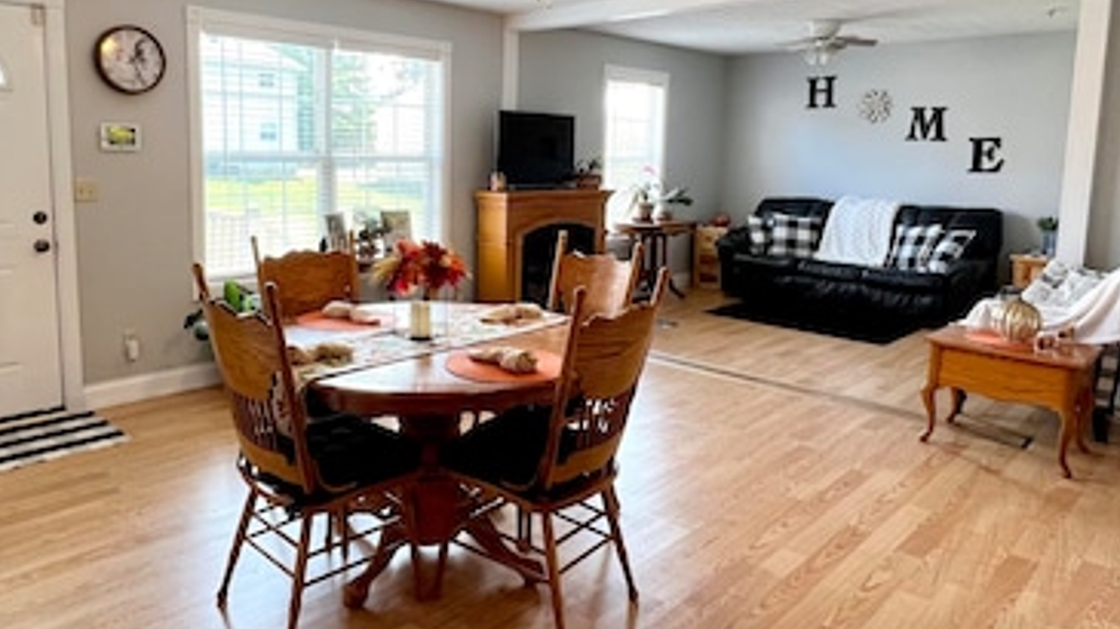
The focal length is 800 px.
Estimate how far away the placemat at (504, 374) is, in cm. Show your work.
Edge pixels: (447, 367), (561, 368)
Actual span ≈ 34.0 cm
Apparent span = √((561 − 447)² + (368 − 367)²) = 114 px
Distance = focal length × actual span / apparent span = 800 × 34.0 / 114 = 238.6 cm
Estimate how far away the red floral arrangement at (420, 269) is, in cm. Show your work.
Edge pixels: (373, 269), (467, 273)
Actual span ≈ 32.1 cm
Apparent span = √((467 − 373)² + (273 − 269)²) = 94 px
Distance = focal length × actual span / apparent span = 800 × 32.1 / 94 = 273.2 cm
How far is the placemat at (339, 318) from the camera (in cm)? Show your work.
Edge pixels: (295, 317), (384, 317)
Actual span ≈ 33.4 cm
Apparent span = 384 − 295 = 89 px
Distance = focal length × actual span / apparent span = 800 × 33.4 / 89 = 300.2 cm
